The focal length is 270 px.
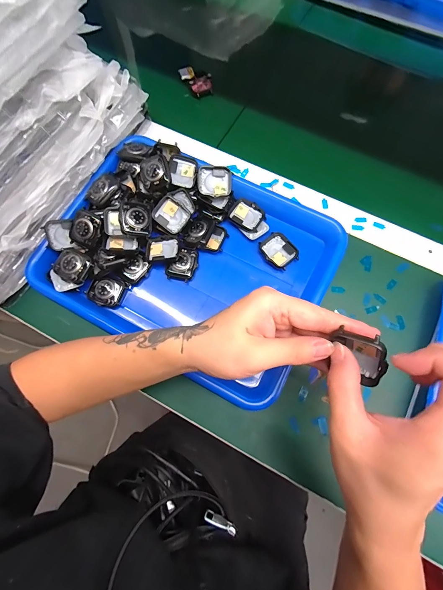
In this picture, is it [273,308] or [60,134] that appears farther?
[60,134]

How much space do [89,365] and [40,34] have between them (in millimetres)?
319

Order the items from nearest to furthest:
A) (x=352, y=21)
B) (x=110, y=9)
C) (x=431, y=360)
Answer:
(x=431, y=360) → (x=352, y=21) → (x=110, y=9)

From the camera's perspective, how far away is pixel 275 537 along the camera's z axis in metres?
0.374

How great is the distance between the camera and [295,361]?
0.671 feet

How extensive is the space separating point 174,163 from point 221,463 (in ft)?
1.370

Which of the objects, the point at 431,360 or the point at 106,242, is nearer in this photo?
the point at 431,360

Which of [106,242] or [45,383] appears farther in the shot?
[106,242]

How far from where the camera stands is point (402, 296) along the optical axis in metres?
0.343

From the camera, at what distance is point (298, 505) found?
0.423 meters

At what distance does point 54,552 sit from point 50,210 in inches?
13.55

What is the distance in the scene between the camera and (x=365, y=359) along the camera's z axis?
0.205 meters

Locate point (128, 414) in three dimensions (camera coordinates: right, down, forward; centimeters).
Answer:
(-35.0, 45.1, 103.6)

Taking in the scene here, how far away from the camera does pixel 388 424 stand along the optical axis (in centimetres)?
16.9

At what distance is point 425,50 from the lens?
501mm

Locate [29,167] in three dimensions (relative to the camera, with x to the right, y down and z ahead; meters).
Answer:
(-0.215, -0.144, 0.308)

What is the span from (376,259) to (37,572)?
459 millimetres

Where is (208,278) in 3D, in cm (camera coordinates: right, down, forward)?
(-1.7, -2.2, 35.7)

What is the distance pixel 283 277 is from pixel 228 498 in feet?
0.980

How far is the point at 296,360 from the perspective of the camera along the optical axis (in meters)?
0.204

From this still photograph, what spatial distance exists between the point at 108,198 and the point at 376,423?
35.7 cm

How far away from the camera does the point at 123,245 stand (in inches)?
13.60

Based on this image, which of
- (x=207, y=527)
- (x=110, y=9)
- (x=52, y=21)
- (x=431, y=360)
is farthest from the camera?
(x=110, y=9)
